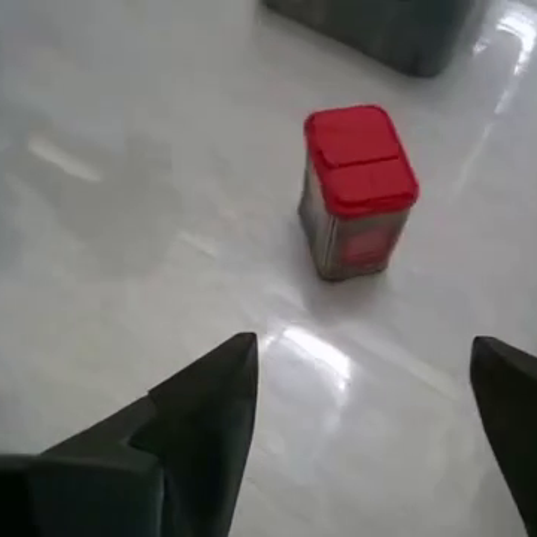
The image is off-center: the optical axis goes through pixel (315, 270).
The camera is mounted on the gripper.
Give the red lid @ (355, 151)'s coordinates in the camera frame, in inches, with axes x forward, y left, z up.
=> [9.5, -0.7, 2.3]
